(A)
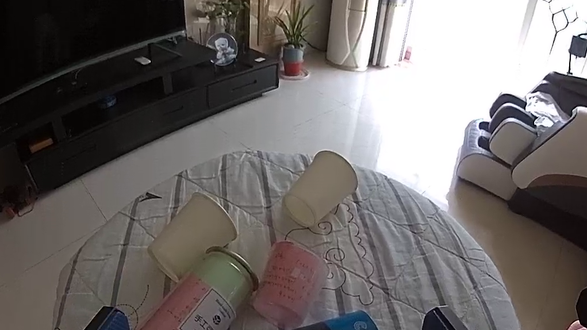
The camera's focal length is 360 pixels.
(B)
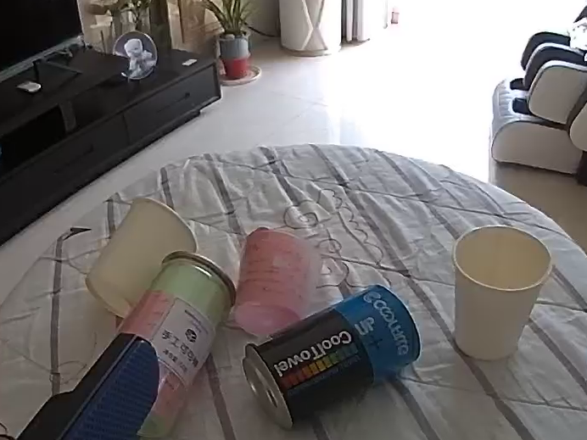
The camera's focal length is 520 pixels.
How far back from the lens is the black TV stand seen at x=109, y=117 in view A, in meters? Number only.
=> 1.559
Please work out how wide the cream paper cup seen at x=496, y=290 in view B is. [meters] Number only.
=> 0.060
